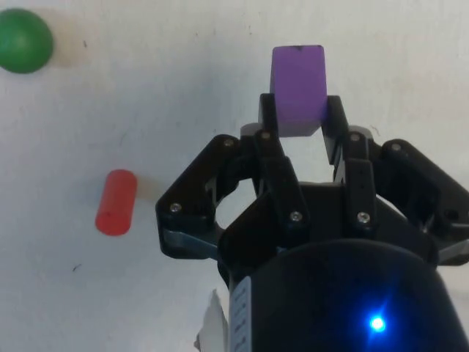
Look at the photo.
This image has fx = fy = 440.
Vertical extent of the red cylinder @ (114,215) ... 63 millimeters.
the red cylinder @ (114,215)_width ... 27 millimeters.
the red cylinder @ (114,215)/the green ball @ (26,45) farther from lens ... The red cylinder.
